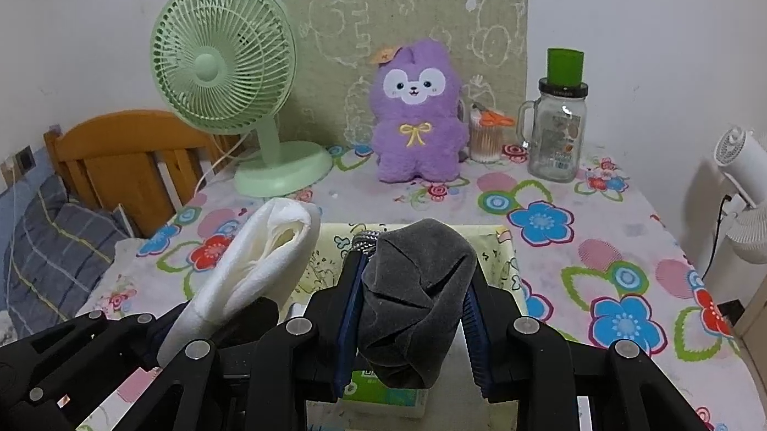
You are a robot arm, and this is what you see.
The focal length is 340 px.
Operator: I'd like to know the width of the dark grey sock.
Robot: 1.2 inches
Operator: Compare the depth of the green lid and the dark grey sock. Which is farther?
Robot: the green lid
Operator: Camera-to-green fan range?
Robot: 13.1 inches
